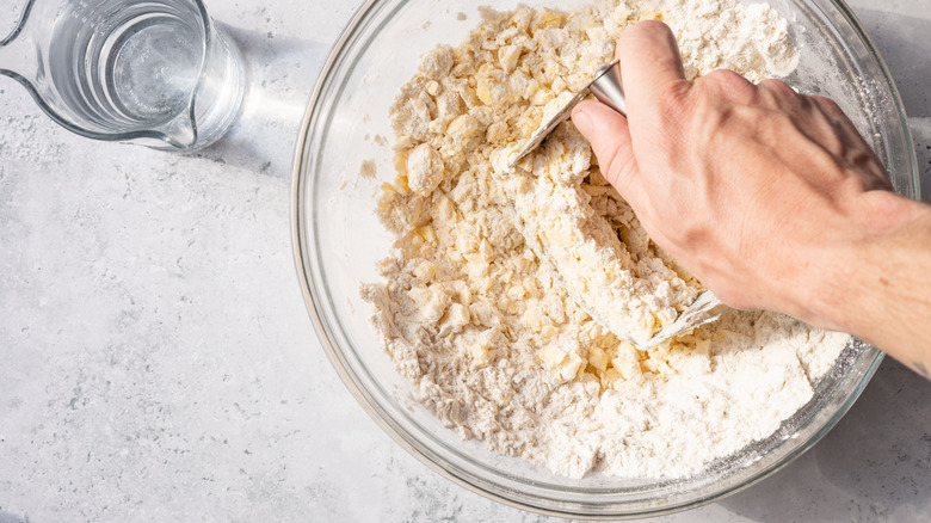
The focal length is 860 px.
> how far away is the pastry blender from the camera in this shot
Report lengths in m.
0.334 m.
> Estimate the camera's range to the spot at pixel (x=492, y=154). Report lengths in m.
0.378 m.
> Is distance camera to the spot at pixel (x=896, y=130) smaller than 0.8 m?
Yes.
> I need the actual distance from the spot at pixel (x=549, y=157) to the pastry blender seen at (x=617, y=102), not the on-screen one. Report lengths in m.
0.044 m.
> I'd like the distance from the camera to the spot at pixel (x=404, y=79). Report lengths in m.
0.386 m.
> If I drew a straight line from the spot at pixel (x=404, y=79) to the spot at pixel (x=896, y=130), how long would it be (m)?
0.212 m.
